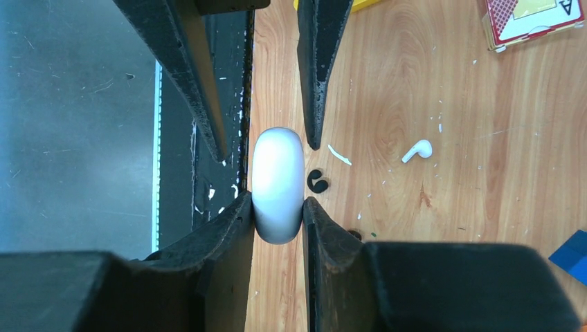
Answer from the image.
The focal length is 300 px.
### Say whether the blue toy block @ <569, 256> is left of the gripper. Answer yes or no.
No.

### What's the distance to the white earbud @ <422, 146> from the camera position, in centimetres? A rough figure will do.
About 30 cm.

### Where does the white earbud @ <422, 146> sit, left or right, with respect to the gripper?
Right.

